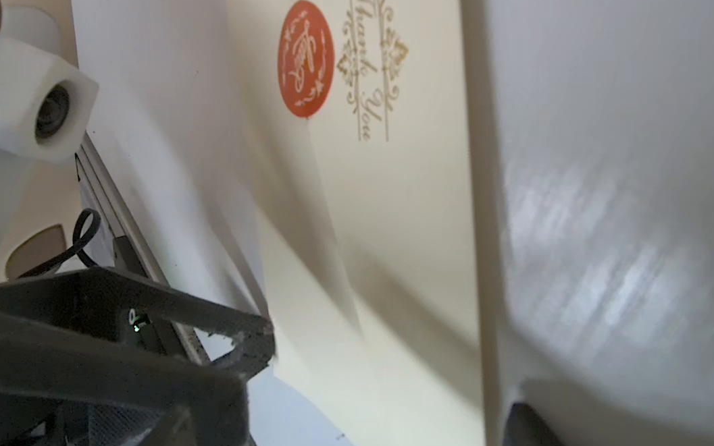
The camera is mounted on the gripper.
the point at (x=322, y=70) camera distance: 0.124 meters
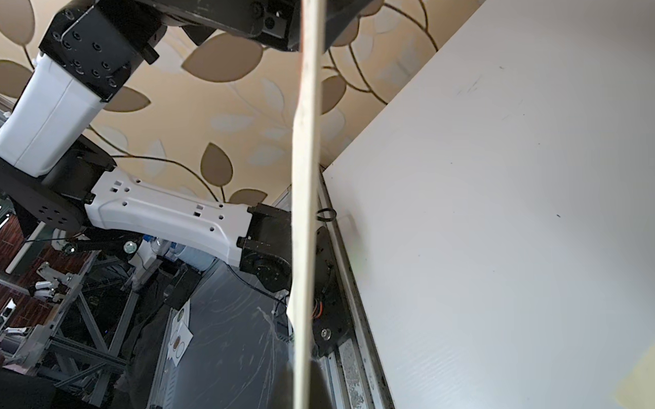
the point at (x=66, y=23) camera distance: 0.226 meters
